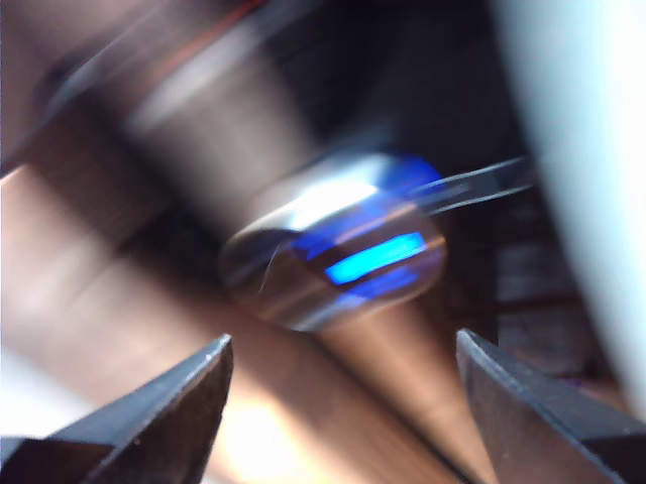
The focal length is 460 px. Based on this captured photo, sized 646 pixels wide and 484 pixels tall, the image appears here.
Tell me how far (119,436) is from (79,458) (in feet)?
0.038

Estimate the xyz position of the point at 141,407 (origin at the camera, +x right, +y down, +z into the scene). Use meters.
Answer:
(-0.038, 0.031, 0.091)

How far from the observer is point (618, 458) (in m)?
0.069

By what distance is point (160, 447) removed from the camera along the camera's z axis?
92 millimetres

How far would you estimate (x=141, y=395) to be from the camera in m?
0.096

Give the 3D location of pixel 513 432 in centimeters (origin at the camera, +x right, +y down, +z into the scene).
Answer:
(3.9, 4.0, 10.1)

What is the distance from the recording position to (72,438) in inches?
3.10

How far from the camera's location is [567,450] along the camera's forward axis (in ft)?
0.268

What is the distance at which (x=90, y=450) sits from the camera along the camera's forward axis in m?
0.073

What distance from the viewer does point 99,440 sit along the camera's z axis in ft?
0.257

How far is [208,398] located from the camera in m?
0.114

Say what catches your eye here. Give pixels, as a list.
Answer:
- switch [333,252]
